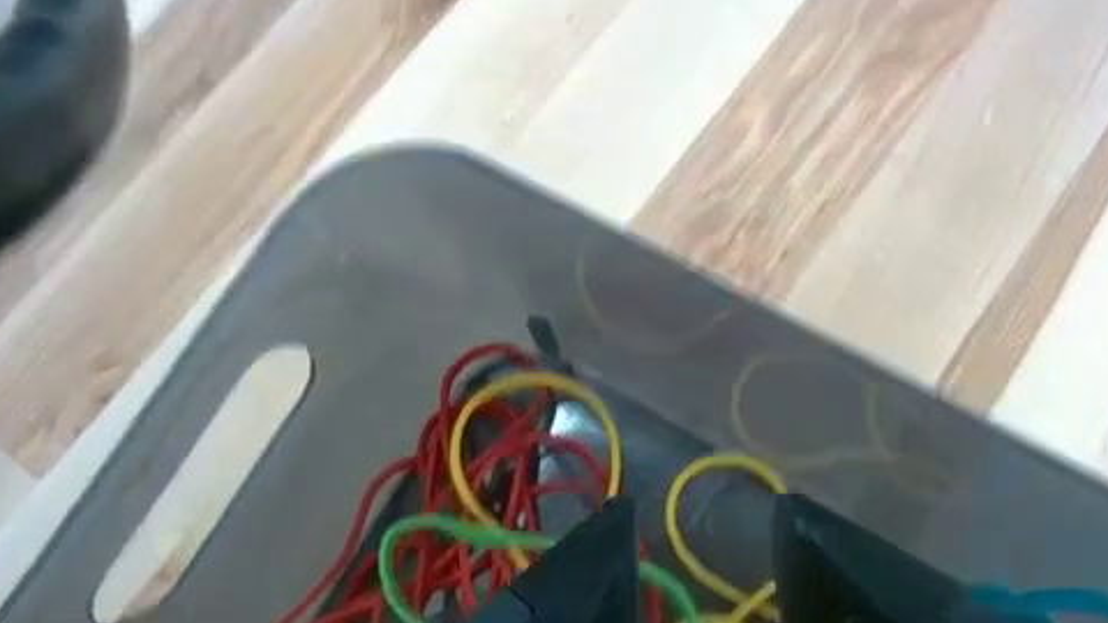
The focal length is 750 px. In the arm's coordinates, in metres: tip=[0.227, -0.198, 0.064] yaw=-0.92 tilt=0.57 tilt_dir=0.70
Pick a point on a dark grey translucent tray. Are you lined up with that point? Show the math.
Dark grey translucent tray: at (421, 250)
Spot straight below the gripper: (696, 544)
Offset right in the image: about -0.074 m
Offset up in the image: about 0.081 m
Image right, in the arm's axes = (cos(yaw), sin(yaw)) = (cos(-0.92), sin(-0.92)) = (0.606, -0.796)
Image up, in the arm's axes = (-sin(yaw), cos(yaw)) = (0.796, 0.606)
Move = offset right * image right + offset up * image up = -0.074 * (0.606, -0.796) + 0.081 * (0.796, 0.606) = (0.020, 0.108) m
Target = tip + move = (0.227, -0.198) + (0.020, 0.108) = (0.247, -0.090) m
Length of the move = sqrt(0.020^2 + 0.108^2) = 0.110 m
Lined up (within 0.02 m)? 0.110 >= 0.02, so no
